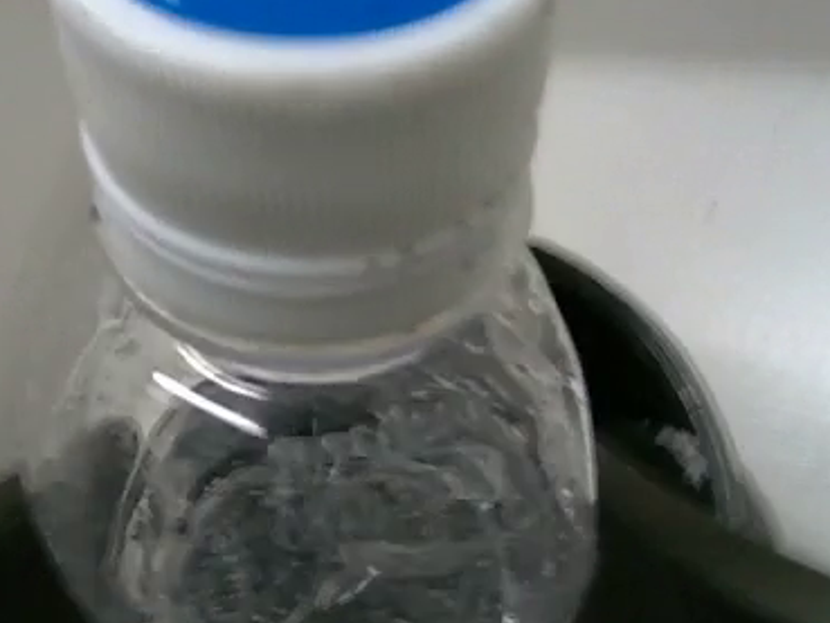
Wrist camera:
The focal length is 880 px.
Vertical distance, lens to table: 54 cm
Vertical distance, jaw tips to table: 41 cm
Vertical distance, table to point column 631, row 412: 26 cm
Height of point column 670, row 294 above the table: 0 cm
